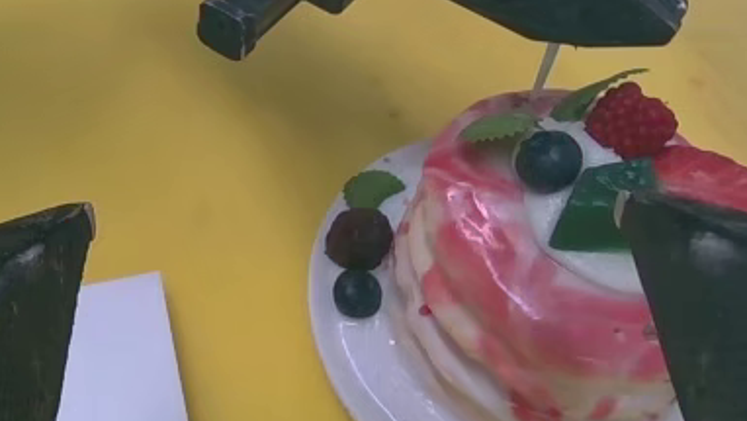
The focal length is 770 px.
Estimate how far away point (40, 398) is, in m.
0.082
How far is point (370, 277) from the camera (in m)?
0.224
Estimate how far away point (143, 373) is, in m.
0.211
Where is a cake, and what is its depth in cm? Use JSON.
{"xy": [532, 329], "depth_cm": 17.3}
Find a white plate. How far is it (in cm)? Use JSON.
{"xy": [388, 390], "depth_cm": 21.1}
